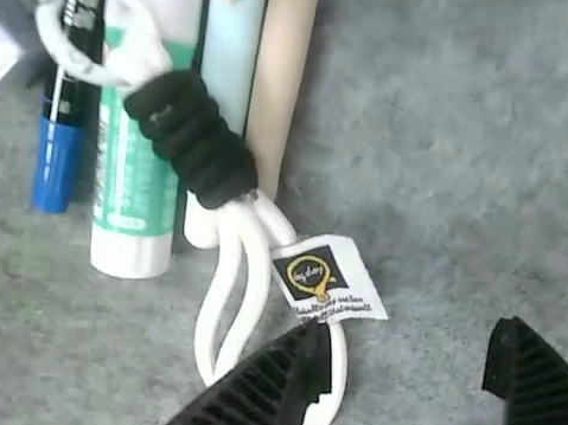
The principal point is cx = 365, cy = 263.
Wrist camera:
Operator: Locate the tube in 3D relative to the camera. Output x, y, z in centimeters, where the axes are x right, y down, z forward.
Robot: (-5.6, -1.8, 13.3)
